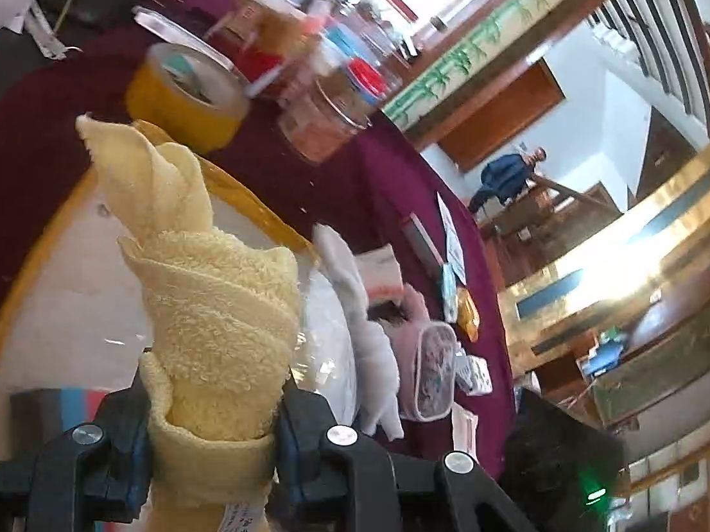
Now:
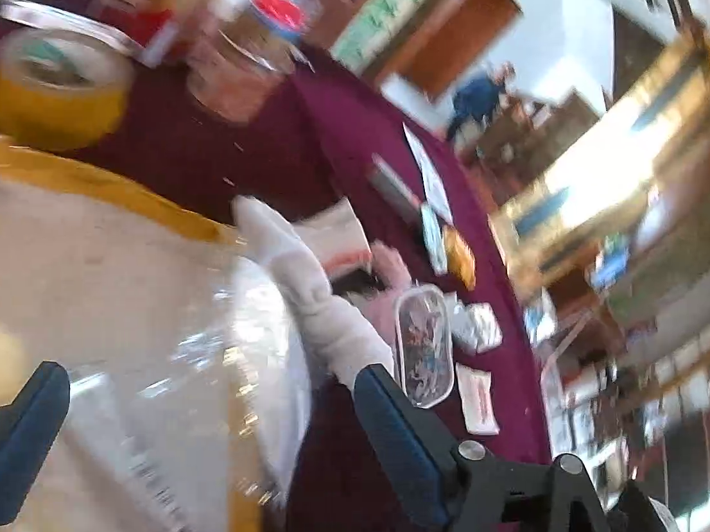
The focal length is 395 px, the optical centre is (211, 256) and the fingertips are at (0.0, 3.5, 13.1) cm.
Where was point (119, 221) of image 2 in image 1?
[234, 221]
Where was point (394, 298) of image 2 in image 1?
[418, 326]
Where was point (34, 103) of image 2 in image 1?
[175, 108]
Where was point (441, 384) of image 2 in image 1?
[442, 405]
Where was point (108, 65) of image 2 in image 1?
[228, 91]
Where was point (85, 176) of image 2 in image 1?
[218, 179]
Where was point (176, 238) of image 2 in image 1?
[275, 246]
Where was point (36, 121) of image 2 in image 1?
[172, 123]
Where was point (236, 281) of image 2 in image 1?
[312, 288]
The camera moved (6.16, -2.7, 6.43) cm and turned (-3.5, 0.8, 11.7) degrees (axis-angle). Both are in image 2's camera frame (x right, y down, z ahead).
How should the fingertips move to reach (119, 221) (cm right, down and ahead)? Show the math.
Same point in image 1: (234, 221)
Lens distortion: small
Corrected for the turn = (234, 221) rotated by (3.5, -0.8, -11.7) degrees = (219, 193)
Shift in x = 219 - 119 = 100 px
Pixels from centre = 219 - 211 = 8 px
Depth = (focal length * move right - pixels from centre * move ahead) / shift = (395 * 6.16 - 8 * 6.43) / 100 = (2433.2 - 51.44) / 100 = 2381.76 / 100 = 23.8 cm
Right of the camera: about -5.7 cm
Down from the camera: about -2.1 cm
From the fingertips = (right, down, depth) - fingertips = (-5.7, -2.1, 23.8) - (0.0, 3.5, 13.1) = (-5.7, -5.6, 10.7) cm
Would closing now pinch that exact spot? no
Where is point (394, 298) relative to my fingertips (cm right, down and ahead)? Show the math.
Same point in image 1: (418, 326)
Lens distortion: noticeable, but triangulation still works here
Corrected for the turn = (418, 326) rotated by (3.5, -0.8, -11.7) degrees = (417, 259)
Shift in y = 259 - 298 = -39 px
Pixels from centre = 259 - 256 = 3 px
Depth = (focal length * move down - pixels from centre * move ahead) / shift = (395 * (-2.7) - 3 * 6.43) / (-39) = (-1066.5 - 19.29) / (-39) = -1085.79 / (-39) = 27.8 cm
Right of the camera: about 13.9 cm
Down from the camera: about 3.2 cm
From the fingertips = (right, down, depth) - fingertips = (13.9, 3.2, 27.8) - (0.0, 3.5, 13.1) = (13.9, -0.3, 14.7) cm
Would closing now pinch that exact spot? no
